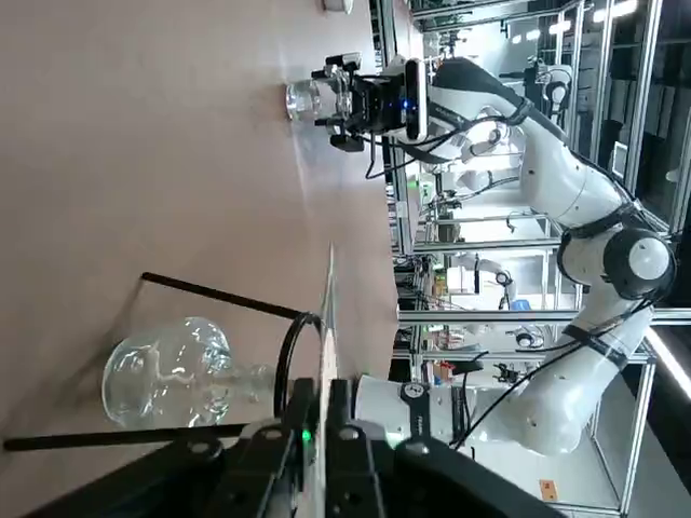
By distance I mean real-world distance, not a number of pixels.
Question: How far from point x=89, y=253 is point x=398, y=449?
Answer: 0.212 metres

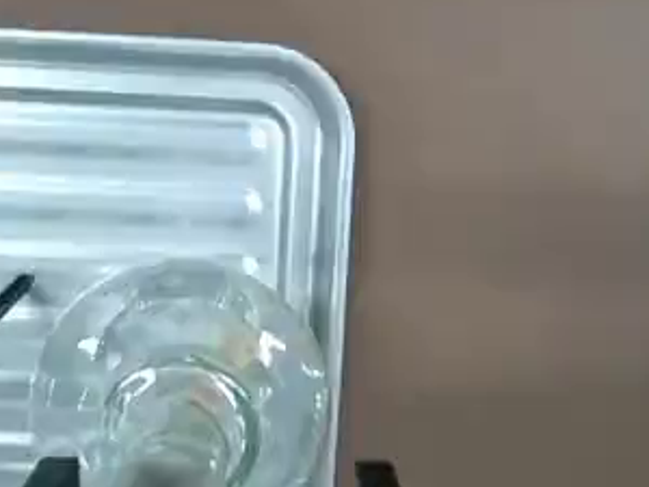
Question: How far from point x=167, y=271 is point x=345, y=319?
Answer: 0.069 metres

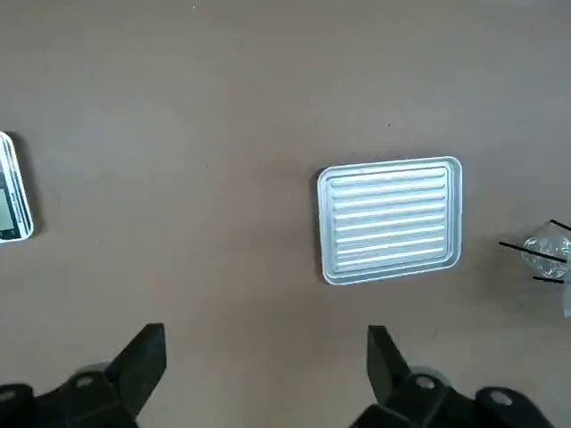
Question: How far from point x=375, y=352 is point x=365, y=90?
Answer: 0.496 metres

